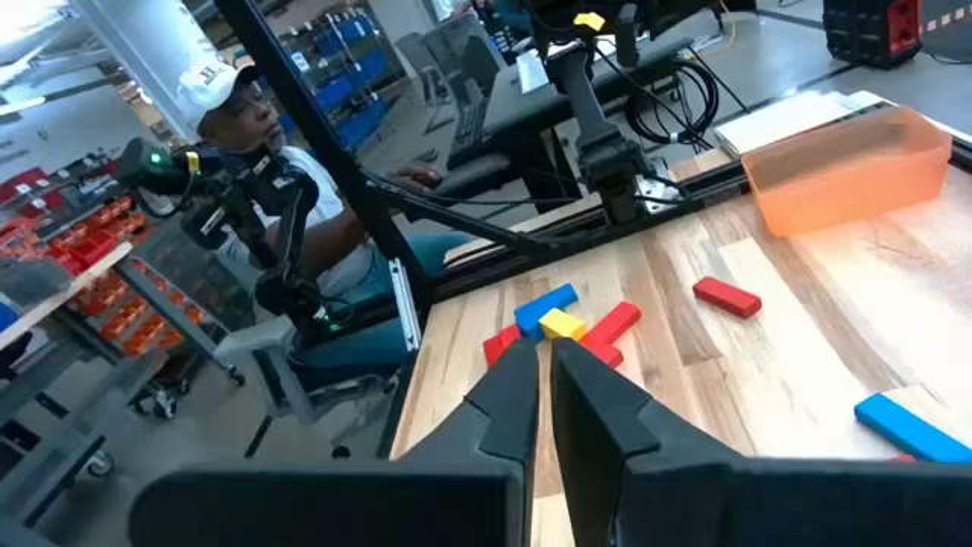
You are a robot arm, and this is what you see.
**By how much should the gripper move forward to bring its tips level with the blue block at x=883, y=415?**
Something like 21.7 centimetres.

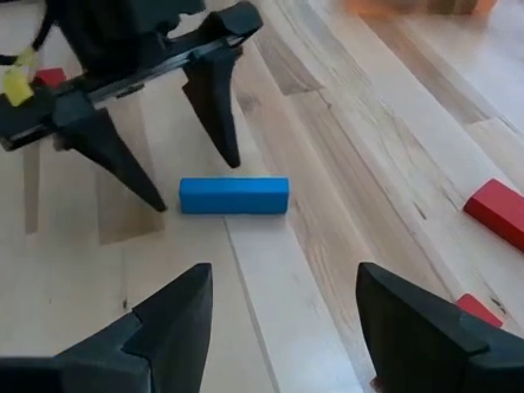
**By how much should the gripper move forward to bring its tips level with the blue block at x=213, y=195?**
Something like 16.0 centimetres.

